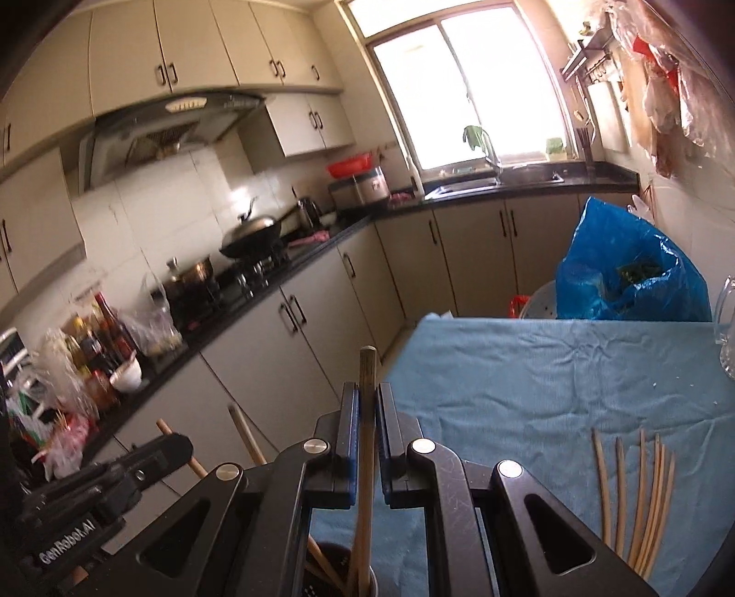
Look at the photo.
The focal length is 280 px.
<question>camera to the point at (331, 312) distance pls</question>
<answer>About 49.4 inches</answer>
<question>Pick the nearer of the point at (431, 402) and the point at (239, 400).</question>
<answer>The point at (431, 402)</answer>
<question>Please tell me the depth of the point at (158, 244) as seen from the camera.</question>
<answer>About 40.9 inches</answer>
